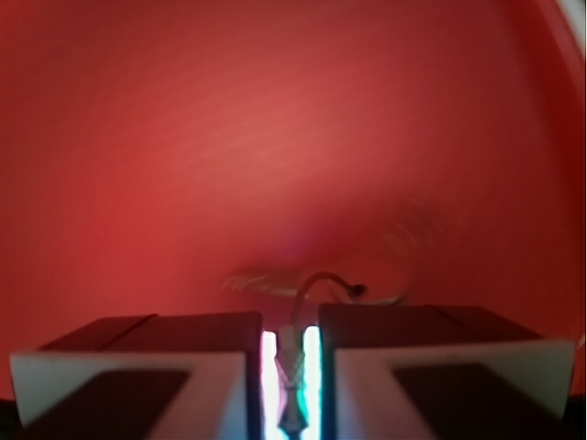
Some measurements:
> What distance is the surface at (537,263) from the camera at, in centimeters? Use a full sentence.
The photo places the surface at (537,263) at a depth of 11.1 centimeters.
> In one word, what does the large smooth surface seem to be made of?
Plastic
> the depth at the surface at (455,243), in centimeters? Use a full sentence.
In this image, the depth of the surface at (455,243) is roughly 11.3 centimeters.
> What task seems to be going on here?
The gripper seems to be picking up or putting down a thin, curved item.
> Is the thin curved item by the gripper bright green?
No, it's dark brown.
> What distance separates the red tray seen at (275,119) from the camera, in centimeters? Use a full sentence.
The distance from the camera to the red tray seen at (275,119) is 11.3 centimeters.
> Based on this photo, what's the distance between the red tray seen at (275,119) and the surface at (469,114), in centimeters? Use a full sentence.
A straight line from the red tray seen at (275,119) to the surface at (469,114) would be 7.2 centimeters long.
